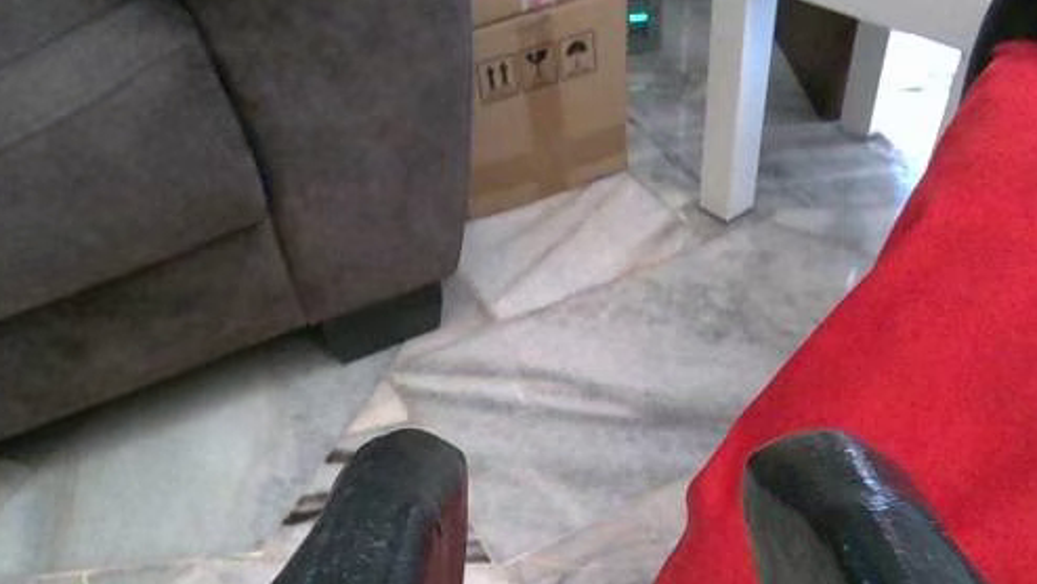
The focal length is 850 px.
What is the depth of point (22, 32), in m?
0.58
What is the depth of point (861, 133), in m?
1.14
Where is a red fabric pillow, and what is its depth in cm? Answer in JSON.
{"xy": [1019, 353], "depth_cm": 33.6}
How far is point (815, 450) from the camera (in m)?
0.09
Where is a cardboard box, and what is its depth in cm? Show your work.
Location: (548, 129)
Opposite edges: (547, 11), (547, 194)
Span in the image = 194 - 11 = 183 px
Actual span ≈ 21.5 cm
Distance = focal length × actual span / span in the image = 850 × 21.5 / 183 = 99.9 cm
